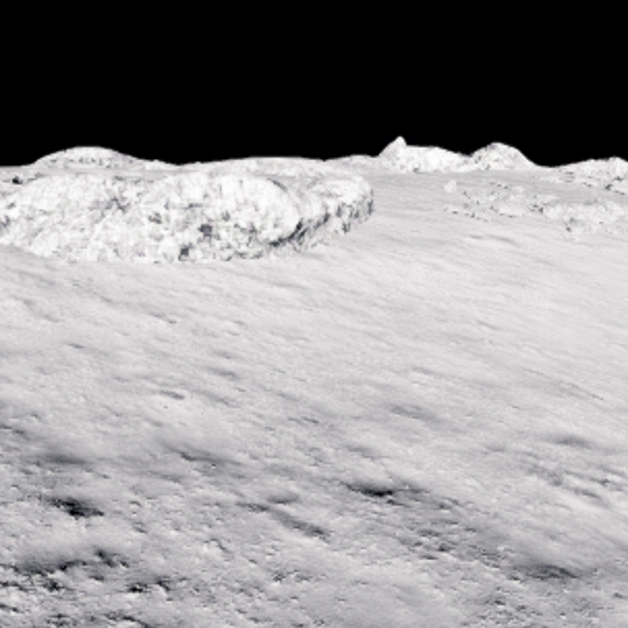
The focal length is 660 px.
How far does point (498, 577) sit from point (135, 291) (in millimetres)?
11268

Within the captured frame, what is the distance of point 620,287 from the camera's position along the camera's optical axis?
21581 mm

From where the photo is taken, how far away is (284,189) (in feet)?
64.8

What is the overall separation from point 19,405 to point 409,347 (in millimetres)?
8192

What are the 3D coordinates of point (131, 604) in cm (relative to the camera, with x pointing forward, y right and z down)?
(626, -154, 238)

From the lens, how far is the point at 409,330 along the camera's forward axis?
53.3ft

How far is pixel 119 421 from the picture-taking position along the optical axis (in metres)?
9.90

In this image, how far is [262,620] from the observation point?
633 cm

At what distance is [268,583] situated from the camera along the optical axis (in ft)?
22.5

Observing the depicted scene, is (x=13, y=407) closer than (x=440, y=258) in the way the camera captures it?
Yes

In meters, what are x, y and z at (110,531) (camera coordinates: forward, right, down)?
(7.23, -2.02, 2.08)

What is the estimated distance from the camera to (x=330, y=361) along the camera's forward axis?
1363 centimetres

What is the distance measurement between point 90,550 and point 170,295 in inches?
394

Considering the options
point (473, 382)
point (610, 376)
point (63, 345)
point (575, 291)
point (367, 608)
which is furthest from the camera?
point (575, 291)

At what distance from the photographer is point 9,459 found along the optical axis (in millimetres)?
8396

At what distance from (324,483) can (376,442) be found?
166cm

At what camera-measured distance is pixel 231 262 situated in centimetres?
1944

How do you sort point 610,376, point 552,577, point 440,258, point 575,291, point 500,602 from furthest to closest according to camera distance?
point 440,258, point 575,291, point 610,376, point 552,577, point 500,602

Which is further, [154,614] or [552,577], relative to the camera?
[552,577]

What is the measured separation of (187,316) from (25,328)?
3370 mm

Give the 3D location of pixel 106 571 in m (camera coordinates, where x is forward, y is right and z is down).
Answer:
(6.63, -1.87, 2.24)

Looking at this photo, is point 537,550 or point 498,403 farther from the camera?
point 498,403

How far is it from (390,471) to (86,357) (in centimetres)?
575
